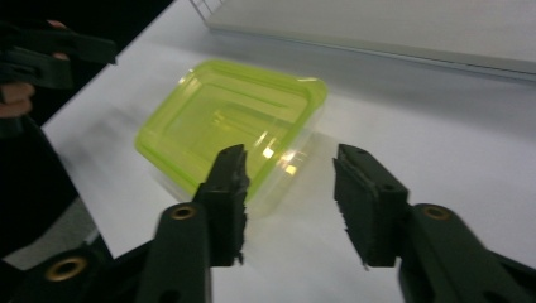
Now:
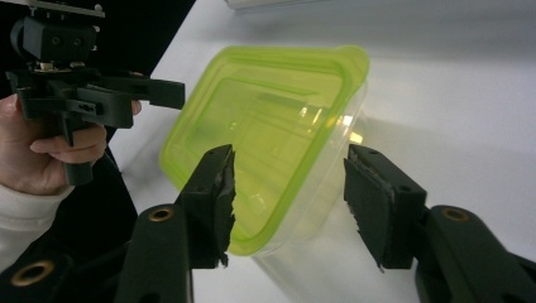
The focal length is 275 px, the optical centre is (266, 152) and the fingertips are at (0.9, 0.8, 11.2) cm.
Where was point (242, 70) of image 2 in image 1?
[222, 79]
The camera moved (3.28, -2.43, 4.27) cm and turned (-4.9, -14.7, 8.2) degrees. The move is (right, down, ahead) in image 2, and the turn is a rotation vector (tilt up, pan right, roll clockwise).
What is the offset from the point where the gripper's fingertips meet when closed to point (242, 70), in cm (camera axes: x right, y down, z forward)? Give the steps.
In image 1: (222, 79)
Lens distortion: small
With the camera's turn undone = (222, 79) rotated by (4.9, 14.7, -8.2) degrees = (281, 56)
Disparity in x = 281 - 242 = 39 px
Pixels from centre = 281 - 266 = 15 px
Depth = (focal length · move right - pixels from centre · move ahead) / disparity = (275 · 3.28 - 15 · 4.27) / 39 = (902 - 64.05) / 39 = 837.95 / 39 = 21.5 cm
Right of the camera = (x - centre x) · depth / focal length = (242 - 266) · 21.5 / 275 = -1.9 cm
Down from the camera = (y - centre y) · depth / focal length = (70 - 152) · 21.5 / 275 = -6.4 cm
Offset = (right, down, depth) - fingertips = (-1.9, -6.4, 21.5) - (0.9, 0.8, 11.2) = (-2.8, -7.2, 10.3) cm
Would closing now pinch that exact spot? no
